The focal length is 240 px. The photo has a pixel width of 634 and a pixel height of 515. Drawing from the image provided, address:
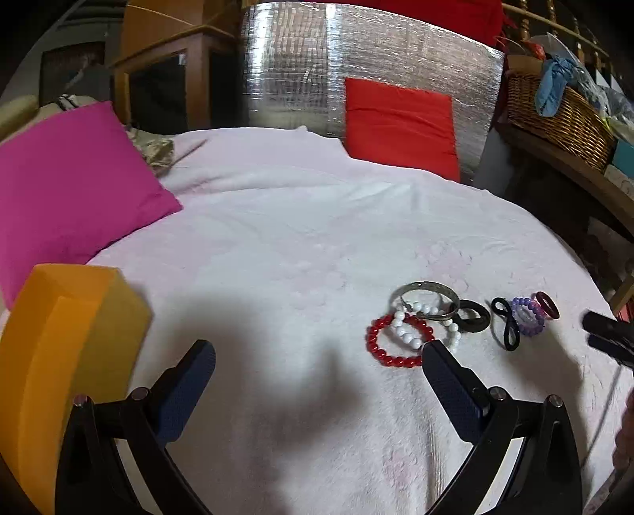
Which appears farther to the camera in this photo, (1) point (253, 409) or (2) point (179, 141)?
(2) point (179, 141)

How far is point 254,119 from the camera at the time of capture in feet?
2.634

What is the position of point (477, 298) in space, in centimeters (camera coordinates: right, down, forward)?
(18.5, 3.0, 23.6)

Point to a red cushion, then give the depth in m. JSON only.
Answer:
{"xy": [400, 123], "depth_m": 0.642}

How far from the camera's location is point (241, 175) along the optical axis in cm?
44.0

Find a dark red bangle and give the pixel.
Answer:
[548,305]

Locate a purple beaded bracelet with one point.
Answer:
(527, 317)

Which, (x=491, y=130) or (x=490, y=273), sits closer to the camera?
(x=490, y=273)

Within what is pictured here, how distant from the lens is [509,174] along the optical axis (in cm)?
80.3

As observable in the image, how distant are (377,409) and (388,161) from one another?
0.662 metres

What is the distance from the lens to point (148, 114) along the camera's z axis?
0.577m

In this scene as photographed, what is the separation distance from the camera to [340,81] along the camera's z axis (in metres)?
0.677

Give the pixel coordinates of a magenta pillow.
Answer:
[75, 185]

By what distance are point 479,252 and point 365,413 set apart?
0.289m

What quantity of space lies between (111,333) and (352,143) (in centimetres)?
73.6

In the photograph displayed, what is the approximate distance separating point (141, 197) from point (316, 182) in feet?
1.051

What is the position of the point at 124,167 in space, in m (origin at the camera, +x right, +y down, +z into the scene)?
(-0.328, -0.178, 0.290)

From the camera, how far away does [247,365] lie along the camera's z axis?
0.173 meters

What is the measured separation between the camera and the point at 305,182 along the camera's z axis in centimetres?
44.4

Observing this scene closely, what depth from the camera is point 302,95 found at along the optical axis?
72.8cm

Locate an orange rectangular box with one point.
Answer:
(67, 337)

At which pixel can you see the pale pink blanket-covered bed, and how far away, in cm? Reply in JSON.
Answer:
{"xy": [277, 237], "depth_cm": 29.9}

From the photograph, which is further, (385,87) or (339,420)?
(385,87)
